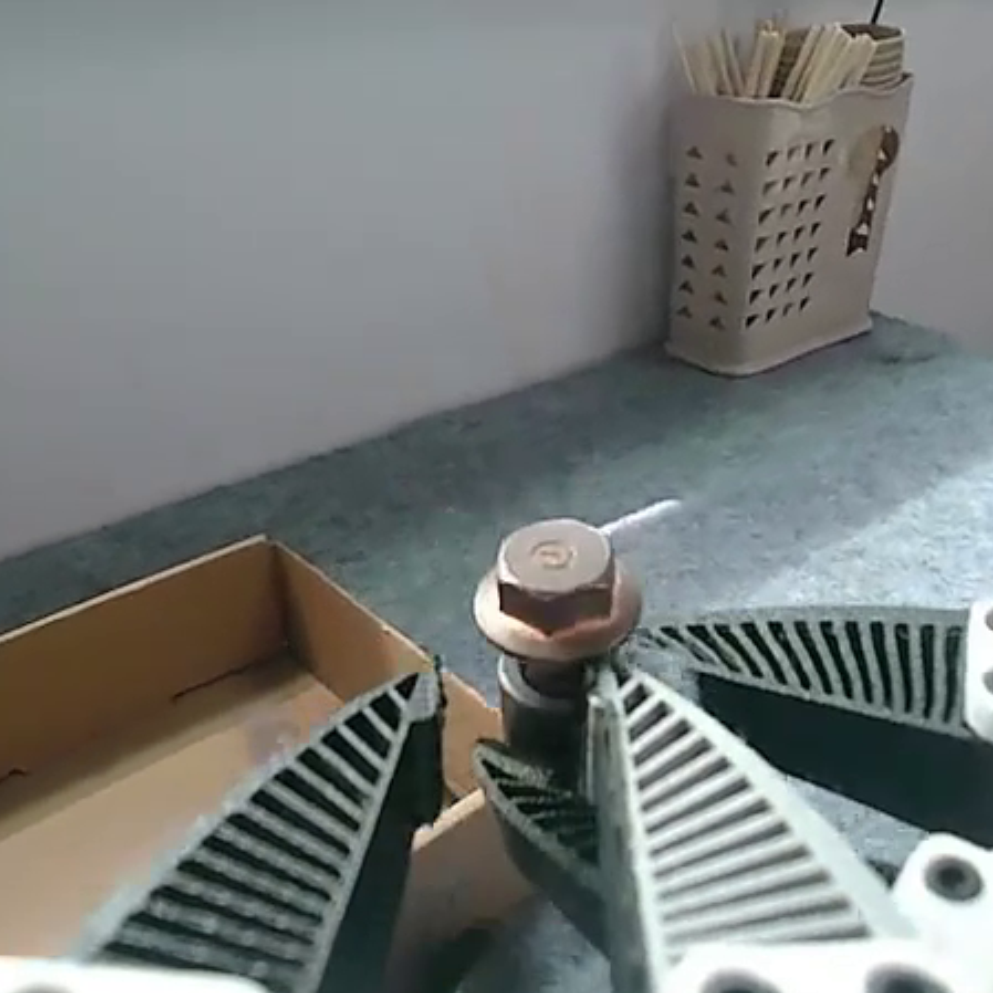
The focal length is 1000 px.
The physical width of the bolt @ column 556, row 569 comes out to 1.5 cm.
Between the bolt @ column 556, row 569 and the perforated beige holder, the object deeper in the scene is the perforated beige holder.
